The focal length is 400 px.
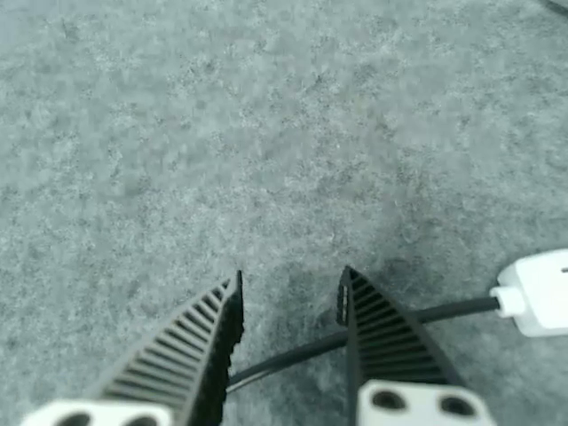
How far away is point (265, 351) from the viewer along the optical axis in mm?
169

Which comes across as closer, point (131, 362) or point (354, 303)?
point (131, 362)

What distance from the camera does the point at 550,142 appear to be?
0.207 meters

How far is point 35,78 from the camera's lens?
0.849 ft

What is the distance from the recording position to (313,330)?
0.562 feet

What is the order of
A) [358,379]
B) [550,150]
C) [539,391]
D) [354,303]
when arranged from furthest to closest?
[550,150] > [539,391] > [354,303] > [358,379]

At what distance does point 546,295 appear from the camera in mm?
145

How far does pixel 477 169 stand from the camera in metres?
0.203

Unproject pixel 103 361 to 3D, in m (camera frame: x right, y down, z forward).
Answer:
(-0.076, 0.063, 0.172)

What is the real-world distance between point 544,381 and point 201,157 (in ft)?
0.609

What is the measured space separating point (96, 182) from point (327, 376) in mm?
153

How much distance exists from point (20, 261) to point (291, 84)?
172 mm

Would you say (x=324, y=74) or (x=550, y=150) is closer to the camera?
(x=550, y=150)

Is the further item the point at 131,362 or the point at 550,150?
the point at 550,150

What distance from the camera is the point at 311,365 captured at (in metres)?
0.164

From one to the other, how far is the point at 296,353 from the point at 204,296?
6.7 centimetres

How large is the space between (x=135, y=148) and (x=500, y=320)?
19.9 centimetres

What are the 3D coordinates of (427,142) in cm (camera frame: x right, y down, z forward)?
(7.7, -3.8, 21.3)

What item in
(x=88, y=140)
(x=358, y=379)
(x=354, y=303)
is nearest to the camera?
(x=358, y=379)

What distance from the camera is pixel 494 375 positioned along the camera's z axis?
15.8 cm

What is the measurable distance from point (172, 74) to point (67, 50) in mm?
81

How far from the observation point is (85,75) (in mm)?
256

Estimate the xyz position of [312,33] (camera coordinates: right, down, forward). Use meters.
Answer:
(0.020, -0.117, 0.260)
